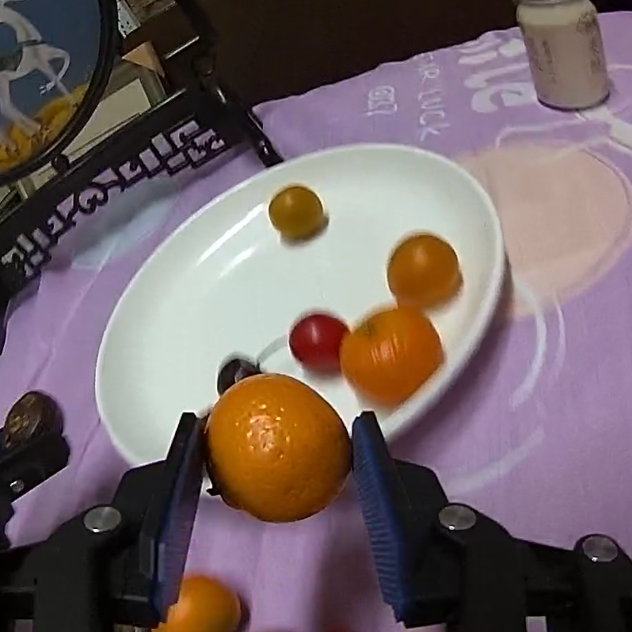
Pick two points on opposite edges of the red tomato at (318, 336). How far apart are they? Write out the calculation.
Physical span ~ 2.9 cm
Opposite edges: (310, 370), (324, 313)
Span in the image = sqrt((324 - 310)**2 + (370 - 313)**2) = 59 px
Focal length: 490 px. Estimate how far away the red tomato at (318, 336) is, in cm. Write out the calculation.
Distance from the camera = focal length * physical span / span in the image = 490 * 2.9 / 59 = 24.1 cm
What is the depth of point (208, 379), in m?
0.290
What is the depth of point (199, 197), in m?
0.482
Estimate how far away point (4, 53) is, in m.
0.363
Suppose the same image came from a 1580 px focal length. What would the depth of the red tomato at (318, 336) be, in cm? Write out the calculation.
Distance from the camera = focal length * physical span / span in the image = 1580 * 2.9 / 59 = 77.7 cm
